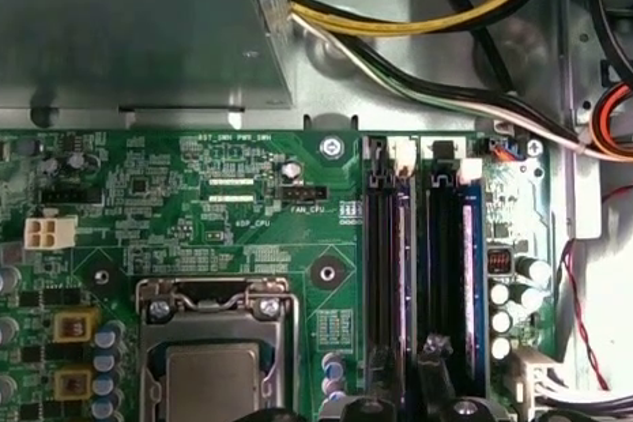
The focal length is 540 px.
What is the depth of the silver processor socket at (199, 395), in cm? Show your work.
Actual span ≈ 3.1 cm
Edges: (163, 397), (260, 393)
Span in the image = √((260 - 163)² + (397 - 393)²) = 97 px
Depth = focal length × actual span / span in the image = 540 × 3.1 / 97 = 17.3 cm
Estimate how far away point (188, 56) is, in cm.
12.3
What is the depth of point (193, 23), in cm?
9.9
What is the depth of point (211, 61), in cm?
12.7
